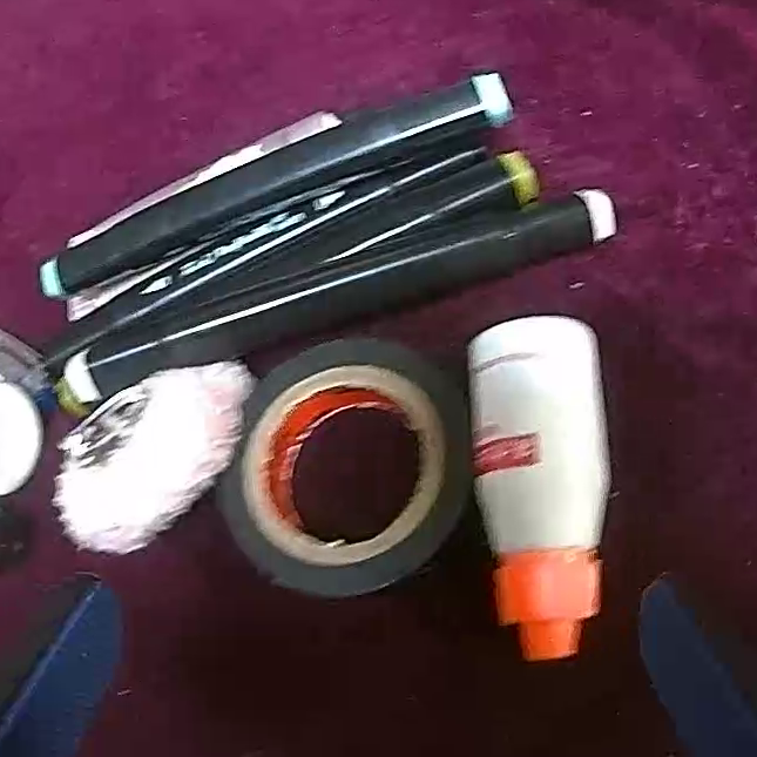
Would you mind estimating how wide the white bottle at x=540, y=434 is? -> The physical width of the white bottle at x=540, y=434 comes out to 2.7cm.
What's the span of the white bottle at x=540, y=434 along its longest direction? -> The longest measurement of the white bottle at x=540, y=434 is around 7.2cm.
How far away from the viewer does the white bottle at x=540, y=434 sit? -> The depth of the white bottle at x=540, y=434 is 14.5cm.
